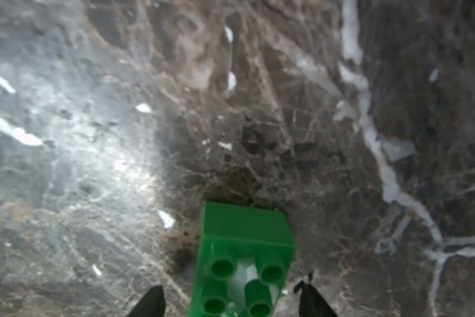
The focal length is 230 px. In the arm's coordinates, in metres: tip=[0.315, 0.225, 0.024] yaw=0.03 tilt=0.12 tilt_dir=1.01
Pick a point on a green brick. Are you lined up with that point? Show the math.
Green brick: at (247, 246)
Spot straight below the gripper: (229, 298)
Error right in the image ≈ 0.005 m
Error up in the image ≈ 0.031 m
Image right, in the arm's axes = (cos(yaw), sin(yaw)) = (cos(0.03), sin(0.03)) = (1.000, 0.030)
Image up, in the arm's axes = (-sin(yaw), cos(yaw)) = (-0.030, 1.000)
Move = error right × image right + error up × image up = 0.005 × (1.000, 0.030) + 0.031 × (-0.030, 1.000) = (0.004, 0.031) m
Goal = tip + move = (0.315, 0.225) + (0.004, 0.031) = (0.319, 0.256) m
Distance to move = √(0.004² + 0.031²) = 0.031 m
Lined up (within 0.02 m)? 0.031 ≥ 0.02, so no
